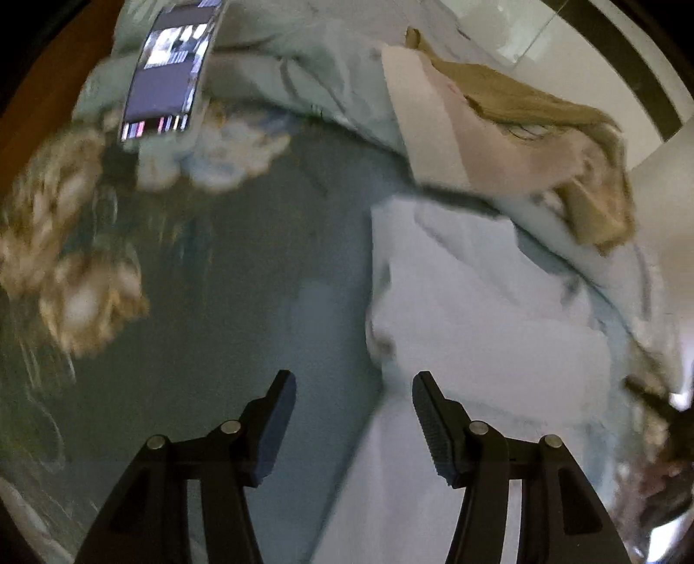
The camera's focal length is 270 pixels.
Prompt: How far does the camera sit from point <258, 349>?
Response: About 15.5 cm.

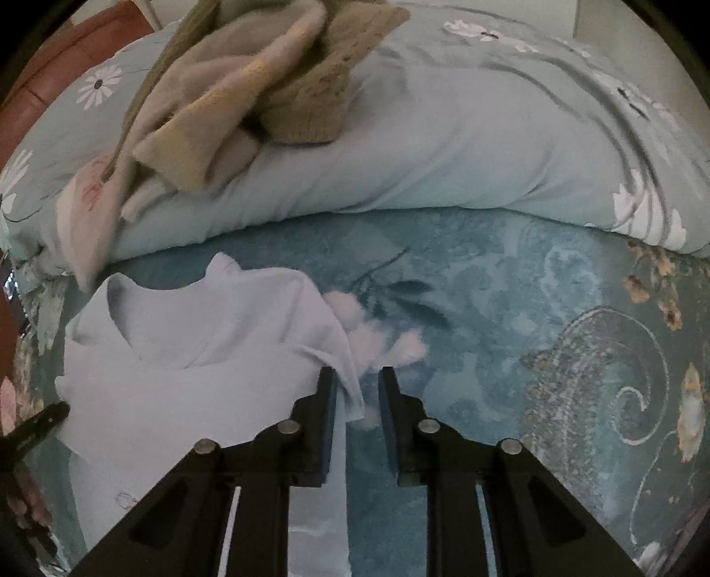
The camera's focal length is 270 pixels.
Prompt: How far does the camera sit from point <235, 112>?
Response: About 12.5 cm.

